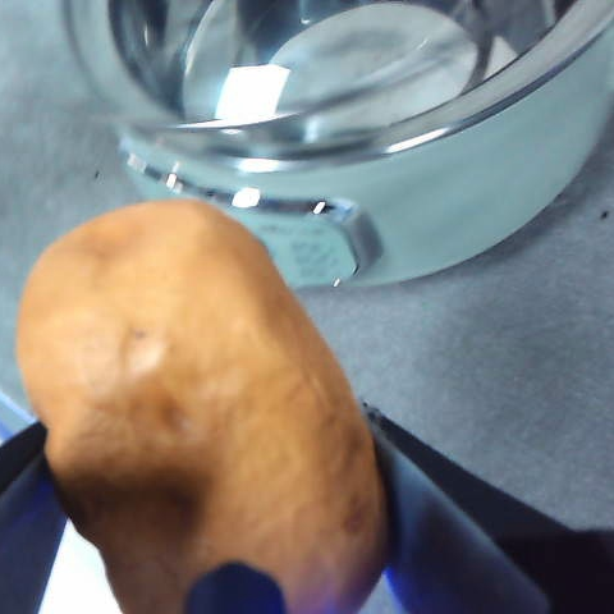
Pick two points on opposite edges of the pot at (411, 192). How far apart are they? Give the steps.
Actual size ≈ 20.0 cm
Edge pixels: (120, 143), (594, 143)
Apparent size = 594 − 120 = 474 px
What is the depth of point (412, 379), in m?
0.295
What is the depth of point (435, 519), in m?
0.094
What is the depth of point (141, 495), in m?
0.086
